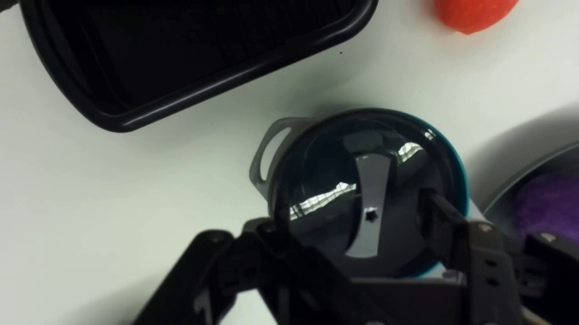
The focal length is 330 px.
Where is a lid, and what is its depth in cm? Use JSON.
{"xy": [356, 166], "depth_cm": 17.9}
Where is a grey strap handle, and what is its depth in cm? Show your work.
Pixel: (298, 123)
Opposite edges: (254, 185), (295, 117)
Size in pixels = sqrt((295 - 254)^2 + (185 - 117)^2) = 79 px
True size ≈ 4.8 cm
Distance = focal length * true size / size in pixels = 330 * 4.8 / 79 = 20.1 cm
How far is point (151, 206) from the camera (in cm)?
30.0
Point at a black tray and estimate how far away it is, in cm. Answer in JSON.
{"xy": [141, 57], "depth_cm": 26.5}
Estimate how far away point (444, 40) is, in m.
0.246
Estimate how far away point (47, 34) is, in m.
0.246
